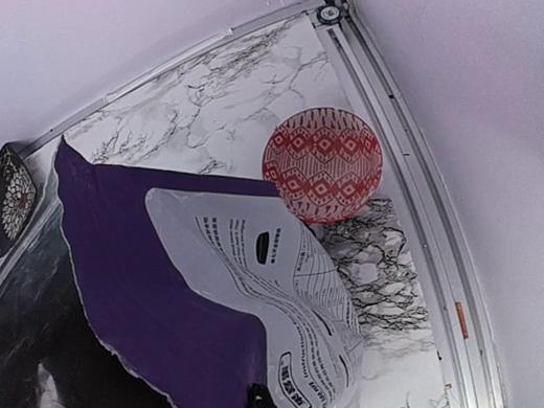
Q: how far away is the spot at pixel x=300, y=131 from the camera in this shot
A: 37.6 centimetres
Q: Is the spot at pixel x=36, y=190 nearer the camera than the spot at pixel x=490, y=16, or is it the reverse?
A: the spot at pixel x=490, y=16
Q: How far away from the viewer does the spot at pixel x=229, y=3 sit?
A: 45.4 centimetres
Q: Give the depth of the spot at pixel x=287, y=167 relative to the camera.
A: 38.5 centimetres
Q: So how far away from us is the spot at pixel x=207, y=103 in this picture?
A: 46.4 centimetres
